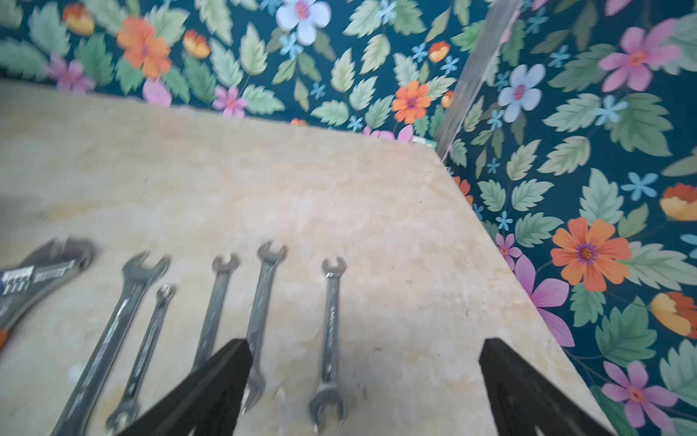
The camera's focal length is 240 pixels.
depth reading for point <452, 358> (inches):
10.0
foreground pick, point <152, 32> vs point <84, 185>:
point <84, 185>
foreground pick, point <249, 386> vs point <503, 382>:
point <503, 382>
